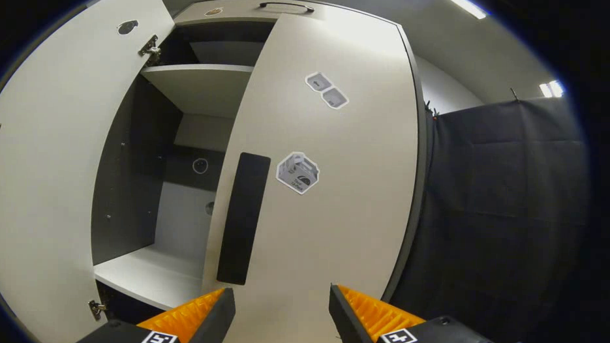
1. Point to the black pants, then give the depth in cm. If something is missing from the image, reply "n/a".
n/a
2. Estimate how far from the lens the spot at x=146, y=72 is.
roughly 26.6 centimetres
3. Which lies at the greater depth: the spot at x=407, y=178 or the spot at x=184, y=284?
the spot at x=184, y=284
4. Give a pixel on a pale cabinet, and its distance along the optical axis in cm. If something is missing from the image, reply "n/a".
x=199, y=87, 34.9 centimetres
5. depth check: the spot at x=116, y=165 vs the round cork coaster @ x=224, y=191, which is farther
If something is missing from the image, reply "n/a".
n/a
